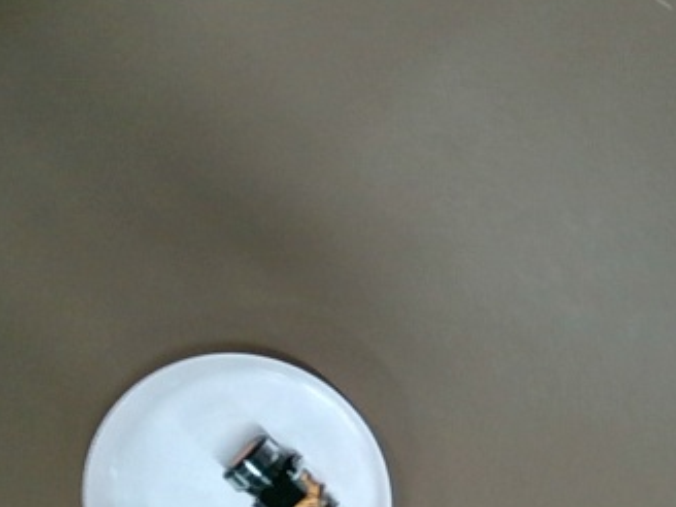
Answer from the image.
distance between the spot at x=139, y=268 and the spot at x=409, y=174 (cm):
16.8
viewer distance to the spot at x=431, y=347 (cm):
47.2
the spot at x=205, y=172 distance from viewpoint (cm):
47.8
